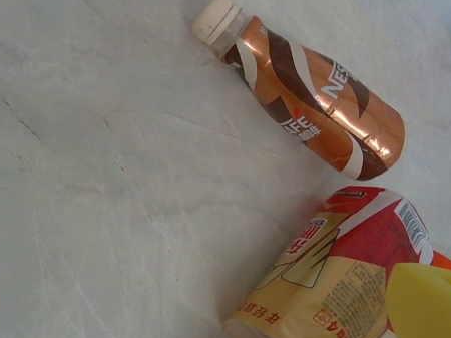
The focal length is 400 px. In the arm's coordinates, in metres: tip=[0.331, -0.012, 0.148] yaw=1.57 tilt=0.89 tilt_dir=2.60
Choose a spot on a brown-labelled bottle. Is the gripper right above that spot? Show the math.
Brown-labelled bottle: at (305, 89)
Spot straight below the gripper: (52, 266)
Offset right in the picture ~ 0.135 m
Offset up in the picture ~ 0.104 m
Picture right, in the arm's axes = (cos(yaw), sin(yaw)) = (cos(1.57), sin(1.57)) = (0.001, 1.000)
Picture up, in the arm's axes = (-sin(yaw), cos(yaw)) = (-1.000, 0.001)
Move = offset right * picture right + offset up * picture up = 0.135 * (0.001, 1.000) + 0.104 * (-1.000, 0.001) = (-0.104, 0.135) m
Target = tip + move = (0.331, -0.012) + (-0.104, 0.135) = (0.227, 0.123) m
Length of the move = sqrt((-0.104)**2 + 0.135**2) = 0.170 m
Lined up (within 0.02 m)? 0.170 >= 0.02, so no
